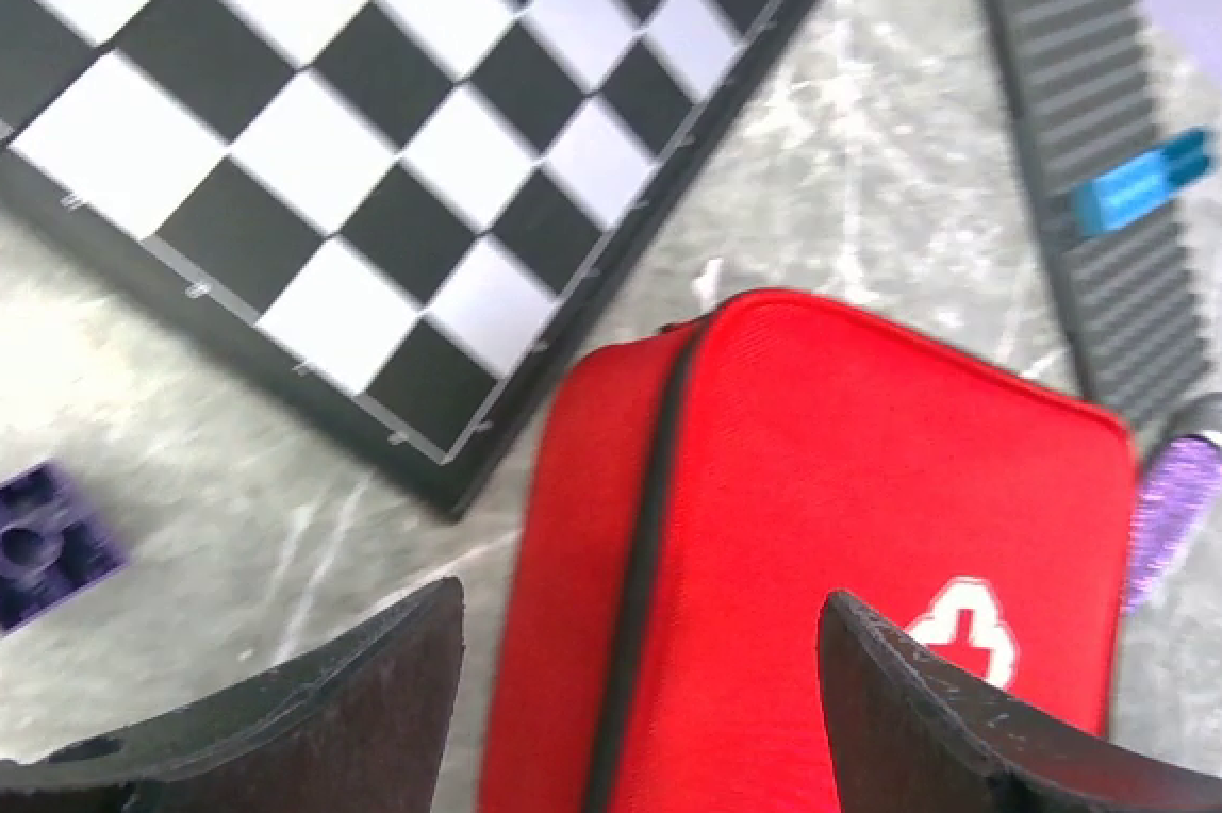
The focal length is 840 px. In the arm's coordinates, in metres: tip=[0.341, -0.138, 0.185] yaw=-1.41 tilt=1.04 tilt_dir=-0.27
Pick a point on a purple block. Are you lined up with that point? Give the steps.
Purple block: pixel (52, 550)
Going straight down, the gripper lands at: (375, 558)
Gap right in the image ≈ -0.090 m
Gap up in the image ≈ 0.006 m
Image right, in the arm's axes = (cos(yaw), sin(yaw)) = (cos(-1.41), sin(-1.41)) = (0.160, -0.987)
Image up, in the arm's axes = (-sin(yaw), cos(yaw)) = (0.987, 0.160)
Move = gap right × image right + gap up × image up = -0.090 × (0.160, -0.987) + 0.006 × (0.987, 0.160) = (-0.008, 0.090) m
New position = tip + move = (0.341, -0.138) + (-0.008, 0.090) = (0.333, -0.048) m
Distance to move = √((-0.008)² + 0.090²) = 0.090 m
Lined up (within 0.02 m)? 0.090 ≥ 0.02, so no
